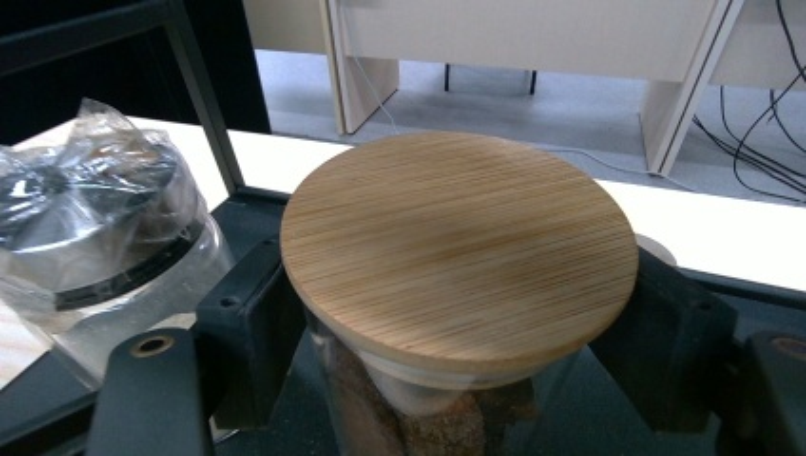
How wide does the round wooden lid at x=457, y=242 measure? No need to be exact. Write numbers in words. Two inches.
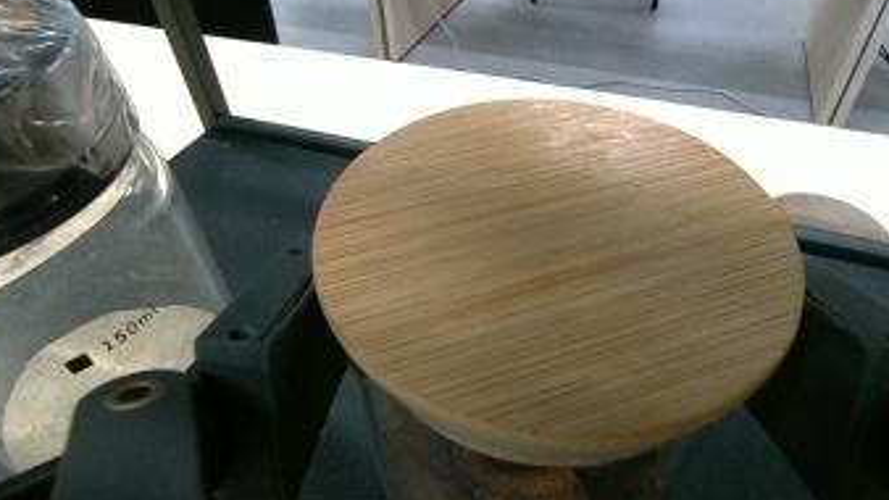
How wide does the wooden lid at x=556, y=261 measure? No need to be exact. Write numbers in words. Two inches.
